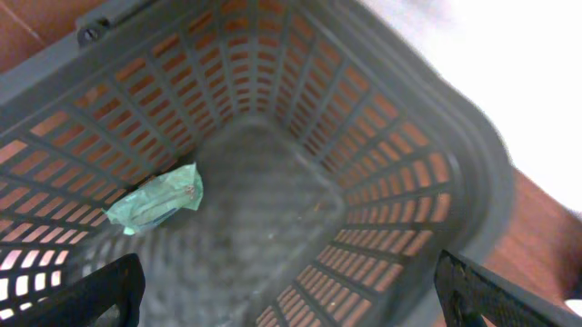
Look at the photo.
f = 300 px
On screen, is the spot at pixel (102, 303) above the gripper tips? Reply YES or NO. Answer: NO
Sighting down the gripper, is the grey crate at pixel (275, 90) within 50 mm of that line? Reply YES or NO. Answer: YES
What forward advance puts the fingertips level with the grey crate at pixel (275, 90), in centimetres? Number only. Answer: 31.8
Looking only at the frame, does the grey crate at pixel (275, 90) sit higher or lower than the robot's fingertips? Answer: higher
